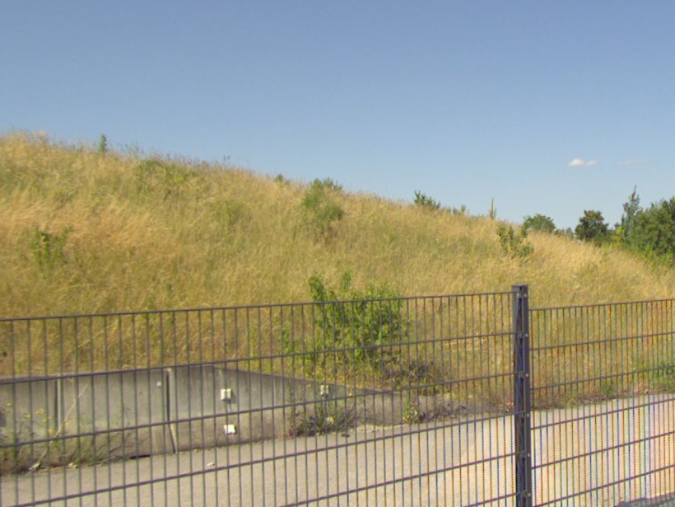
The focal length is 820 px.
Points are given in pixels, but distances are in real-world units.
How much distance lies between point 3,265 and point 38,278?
77 centimetres

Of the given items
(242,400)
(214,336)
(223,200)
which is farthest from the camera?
(223,200)

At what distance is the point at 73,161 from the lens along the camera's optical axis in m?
21.7

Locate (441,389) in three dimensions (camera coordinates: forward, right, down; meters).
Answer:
(11.85, 1.54, 1.92)

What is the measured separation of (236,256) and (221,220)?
2042 mm

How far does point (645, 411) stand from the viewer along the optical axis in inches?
374

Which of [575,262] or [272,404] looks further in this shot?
[575,262]

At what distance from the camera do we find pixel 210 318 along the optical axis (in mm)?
13270

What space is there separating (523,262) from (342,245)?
22.4 feet

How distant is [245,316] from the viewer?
13869 mm

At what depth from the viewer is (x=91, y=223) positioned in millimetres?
16504

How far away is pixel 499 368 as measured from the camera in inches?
464

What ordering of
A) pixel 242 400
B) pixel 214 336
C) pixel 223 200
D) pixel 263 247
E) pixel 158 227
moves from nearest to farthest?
pixel 242 400
pixel 214 336
pixel 158 227
pixel 263 247
pixel 223 200

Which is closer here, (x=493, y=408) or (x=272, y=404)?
(x=272, y=404)

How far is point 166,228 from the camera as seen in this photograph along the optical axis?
16359 millimetres

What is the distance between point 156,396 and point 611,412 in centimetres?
529

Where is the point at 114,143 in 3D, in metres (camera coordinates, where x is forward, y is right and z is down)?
(26.07, -6.69, -3.21)

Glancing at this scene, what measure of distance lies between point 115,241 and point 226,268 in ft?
6.35

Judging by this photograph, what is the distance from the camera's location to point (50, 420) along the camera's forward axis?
299 inches

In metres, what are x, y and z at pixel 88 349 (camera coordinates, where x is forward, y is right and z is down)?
(11.75, -3.37, 1.28)

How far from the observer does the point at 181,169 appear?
26.4 meters

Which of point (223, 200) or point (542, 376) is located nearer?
point (542, 376)

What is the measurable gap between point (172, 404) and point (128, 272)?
6677 millimetres
